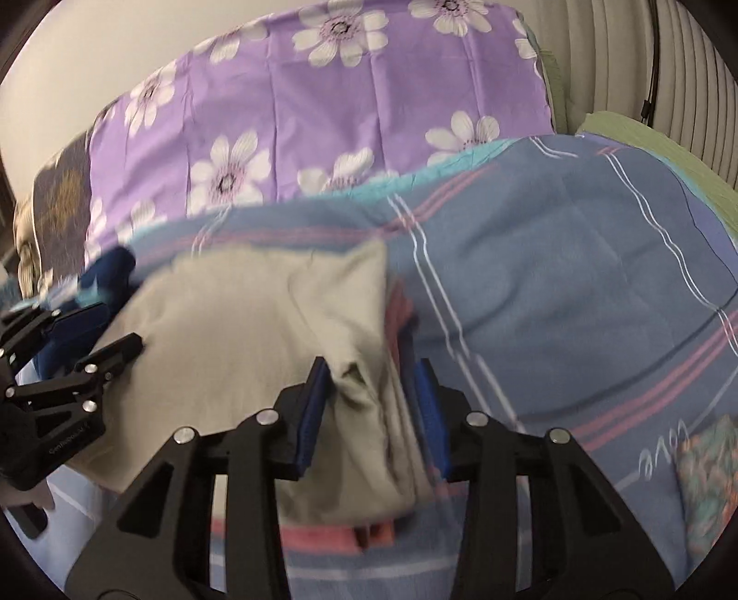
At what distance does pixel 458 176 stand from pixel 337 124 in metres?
0.353

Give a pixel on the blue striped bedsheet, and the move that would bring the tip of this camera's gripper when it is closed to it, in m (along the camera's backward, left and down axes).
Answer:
[577, 259], offset (-0.093, -0.200, -0.070)

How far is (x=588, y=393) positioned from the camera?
148 mm

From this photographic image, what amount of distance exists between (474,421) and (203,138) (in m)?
0.762

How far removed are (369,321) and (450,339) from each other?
11.9cm

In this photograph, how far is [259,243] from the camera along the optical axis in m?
0.341

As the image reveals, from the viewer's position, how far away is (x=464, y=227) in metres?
0.300

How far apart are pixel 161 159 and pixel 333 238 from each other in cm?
60.6

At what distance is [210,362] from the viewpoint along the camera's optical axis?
0.124 meters

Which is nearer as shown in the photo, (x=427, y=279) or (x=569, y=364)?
(x=569, y=364)

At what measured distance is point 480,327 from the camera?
0.231 meters

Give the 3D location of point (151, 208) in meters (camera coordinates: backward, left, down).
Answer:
(-0.562, 0.579, -0.224)

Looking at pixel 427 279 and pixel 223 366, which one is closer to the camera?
pixel 223 366

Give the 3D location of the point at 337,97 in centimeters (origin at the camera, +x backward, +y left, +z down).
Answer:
(-53.0, 7.3, -44.1)

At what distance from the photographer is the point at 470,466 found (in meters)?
0.061

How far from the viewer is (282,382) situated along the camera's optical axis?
11.4cm

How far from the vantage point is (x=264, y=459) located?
0.060 m
